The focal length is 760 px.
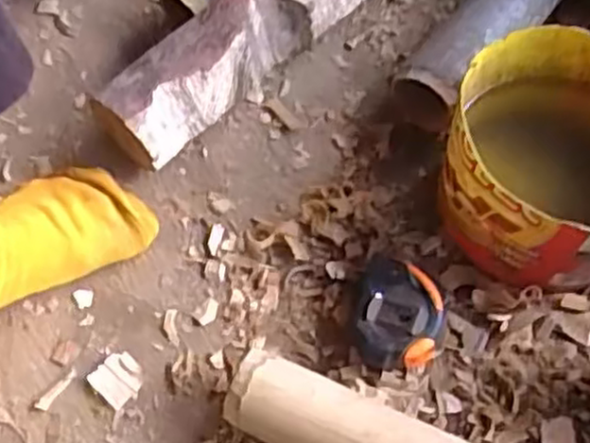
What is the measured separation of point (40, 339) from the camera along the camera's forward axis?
52.1 cm

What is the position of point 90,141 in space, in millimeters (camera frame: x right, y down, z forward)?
(-160, -63, 588)

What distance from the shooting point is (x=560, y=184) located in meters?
0.532

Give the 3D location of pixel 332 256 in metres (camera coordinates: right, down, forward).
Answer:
(0.026, 0.025, 0.534)

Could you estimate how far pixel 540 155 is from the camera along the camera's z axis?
0.537m

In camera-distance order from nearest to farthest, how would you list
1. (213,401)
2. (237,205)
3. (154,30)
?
1. (213,401)
2. (237,205)
3. (154,30)

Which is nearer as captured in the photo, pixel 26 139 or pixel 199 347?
pixel 199 347

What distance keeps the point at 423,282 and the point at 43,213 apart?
10.31 inches

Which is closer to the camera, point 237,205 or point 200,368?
point 200,368

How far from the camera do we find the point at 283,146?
0.578 metres

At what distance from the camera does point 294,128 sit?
0.585 meters

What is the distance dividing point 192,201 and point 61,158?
0.112 meters

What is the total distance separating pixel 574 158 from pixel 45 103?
0.408 meters

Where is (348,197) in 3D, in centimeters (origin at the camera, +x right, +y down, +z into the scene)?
(3.9, -1.7, 54.9)

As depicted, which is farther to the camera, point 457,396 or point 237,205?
point 237,205

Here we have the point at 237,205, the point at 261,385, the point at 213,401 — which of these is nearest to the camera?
the point at 261,385

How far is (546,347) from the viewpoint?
0.498 metres

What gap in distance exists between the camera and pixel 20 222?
50.5 cm

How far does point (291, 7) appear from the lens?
22.35 inches

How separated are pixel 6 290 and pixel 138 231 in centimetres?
9.7

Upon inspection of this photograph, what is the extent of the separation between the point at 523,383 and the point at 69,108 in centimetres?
39.9

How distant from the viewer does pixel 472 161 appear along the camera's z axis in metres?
0.463

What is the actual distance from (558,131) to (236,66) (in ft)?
0.769
